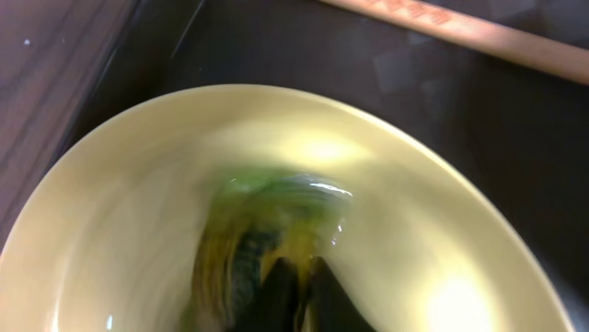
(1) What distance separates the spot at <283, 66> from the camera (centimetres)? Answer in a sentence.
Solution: Along the camera's viewing axis, the spot at <283, 66> is 10 centimetres out.
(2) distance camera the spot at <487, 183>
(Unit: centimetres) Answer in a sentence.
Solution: The spot at <487, 183> is at a depth of 9 centimetres.
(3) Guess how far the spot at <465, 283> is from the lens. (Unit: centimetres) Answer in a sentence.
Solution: From the lens, the spot at <465, 283> is about 9 centimetres away.
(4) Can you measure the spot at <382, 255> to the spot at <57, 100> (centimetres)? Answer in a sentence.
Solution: The distance of the spot at <382, 255> from the spot at <57, 100> is about 15 centimetres.
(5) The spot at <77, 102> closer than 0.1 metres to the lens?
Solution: No
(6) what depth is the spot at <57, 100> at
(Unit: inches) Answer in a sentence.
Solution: Looking through the camera, the spot at <57, 100> is about 5 inches away.
